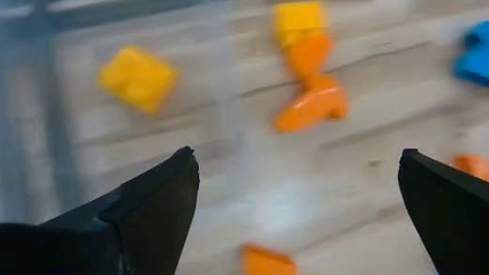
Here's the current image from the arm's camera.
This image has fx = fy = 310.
<question>Test item: indicate whether the yellow block is located left or right of the gripper.</question>
<answer>left</answer>
<question>What is the projected distance from the fingertips to the yellow block along the approach direction in centimeters?</question>
<answer>approximately 23.6 cm</answer>
